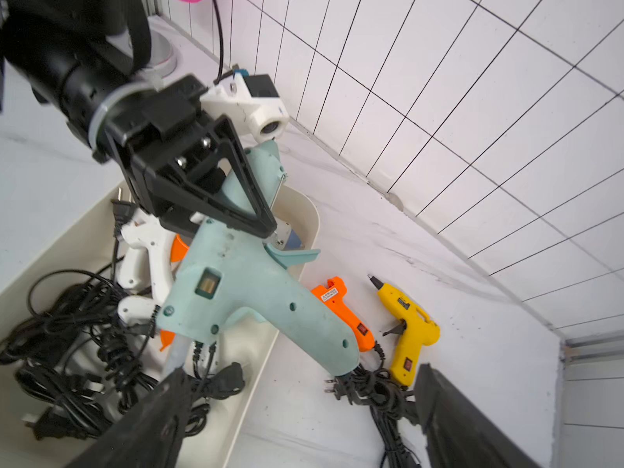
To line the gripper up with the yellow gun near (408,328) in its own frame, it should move 15.2 cm right and 21.1 cm down.
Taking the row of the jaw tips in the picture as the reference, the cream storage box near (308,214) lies above it.
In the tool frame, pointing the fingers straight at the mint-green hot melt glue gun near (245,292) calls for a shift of 4.5 cm left and 3.1 cm down.
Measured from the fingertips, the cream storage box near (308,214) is 32.4 cm away.
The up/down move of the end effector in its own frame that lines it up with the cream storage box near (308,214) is 7.0 cm down.
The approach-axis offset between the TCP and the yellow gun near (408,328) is 23.7 cm.
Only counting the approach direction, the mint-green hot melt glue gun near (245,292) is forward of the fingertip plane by 8.7 cm.
